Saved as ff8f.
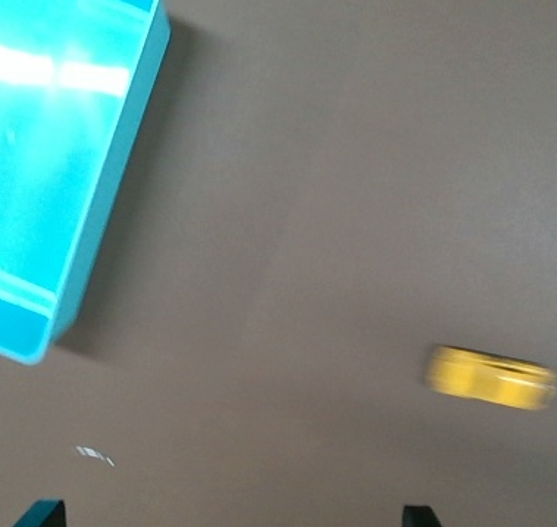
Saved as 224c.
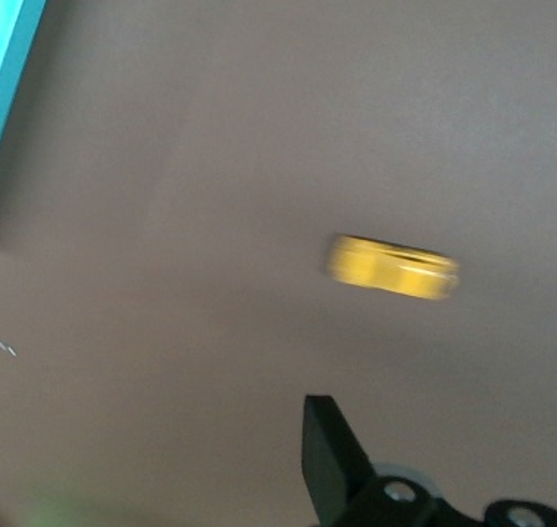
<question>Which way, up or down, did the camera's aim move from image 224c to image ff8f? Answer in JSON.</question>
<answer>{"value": "up"}</answer>
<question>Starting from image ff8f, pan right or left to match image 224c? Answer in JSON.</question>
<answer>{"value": "right"}</answer>
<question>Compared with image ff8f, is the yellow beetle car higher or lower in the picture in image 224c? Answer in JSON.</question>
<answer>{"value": "higher"}</answer>
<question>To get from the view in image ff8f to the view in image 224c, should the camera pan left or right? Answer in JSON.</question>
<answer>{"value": "right"}</answer>
